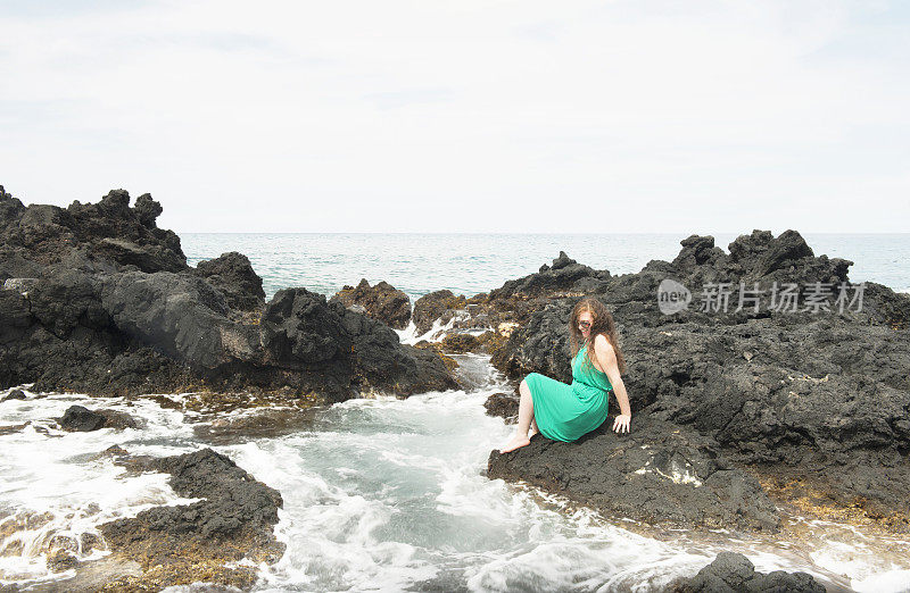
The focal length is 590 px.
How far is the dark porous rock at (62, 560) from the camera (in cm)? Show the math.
Edges: (46, 561), (78, 561)
Actual span ≈ 23.4 cm
Span in the image = 78 − 46 = 32 px
Depth = focal length × actual span ÷ span in the image = 590 × 23.4 ÷ 32 = 431.4 cm
